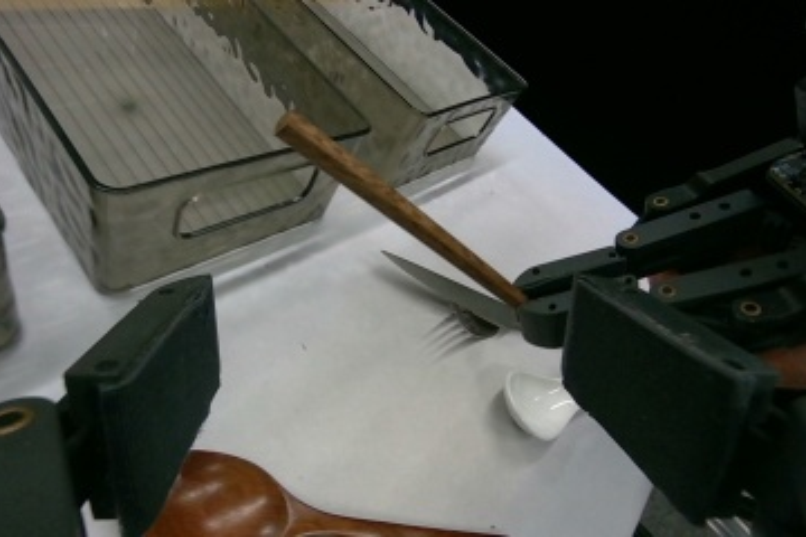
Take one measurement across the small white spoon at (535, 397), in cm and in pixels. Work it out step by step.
Actual size ≈ 4.1 cm
Opposite edges: (519, 371), (558, 433)
Size in pixels = √((558 − 519)² + (433 − 371)²) = 73 px
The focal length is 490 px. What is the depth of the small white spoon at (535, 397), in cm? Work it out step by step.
Distance from the camera = focal length × actual size ÷ size in pixels = 490 × 4.1 ÷ 73 = 27.5 cm
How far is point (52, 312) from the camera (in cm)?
22.4
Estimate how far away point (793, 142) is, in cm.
17.6
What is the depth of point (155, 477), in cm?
7.3
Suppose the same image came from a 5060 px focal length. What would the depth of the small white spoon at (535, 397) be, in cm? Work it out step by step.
Distance from the camera = focal length × actual size ÷ size in pixels = 5060 × 4.1 ÷ 73 = 284.2 cm
